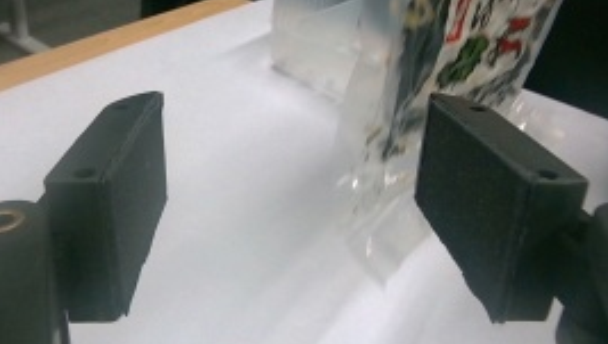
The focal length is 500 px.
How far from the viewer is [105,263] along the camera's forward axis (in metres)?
0.076

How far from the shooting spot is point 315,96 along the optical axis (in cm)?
49.4

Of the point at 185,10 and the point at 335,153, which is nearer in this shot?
the point at 335,153

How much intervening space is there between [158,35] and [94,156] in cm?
50.5

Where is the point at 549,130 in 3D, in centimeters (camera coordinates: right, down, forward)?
(24.8, -4.2, 52.0)

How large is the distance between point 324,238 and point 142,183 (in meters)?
0.261

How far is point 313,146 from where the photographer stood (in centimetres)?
42.6

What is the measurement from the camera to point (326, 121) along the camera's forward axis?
1.511 feet

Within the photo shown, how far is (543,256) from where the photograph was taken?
8.3 cm

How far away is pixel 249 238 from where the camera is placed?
329 millimetres

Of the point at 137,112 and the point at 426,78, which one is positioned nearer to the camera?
the point at 137,112

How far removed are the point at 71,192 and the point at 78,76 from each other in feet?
1.396

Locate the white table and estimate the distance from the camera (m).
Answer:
[235, 247], 0.321 m

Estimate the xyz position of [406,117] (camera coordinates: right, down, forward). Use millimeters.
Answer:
(47, -26, 233)

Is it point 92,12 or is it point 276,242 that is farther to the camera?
point 92,12

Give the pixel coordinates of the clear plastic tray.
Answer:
[319, 23]

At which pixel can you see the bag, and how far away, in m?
(465,7), 0.215 m

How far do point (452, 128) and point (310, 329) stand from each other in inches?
8.26

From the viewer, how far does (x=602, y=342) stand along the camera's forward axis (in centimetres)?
7.2

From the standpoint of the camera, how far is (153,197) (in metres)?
0.097
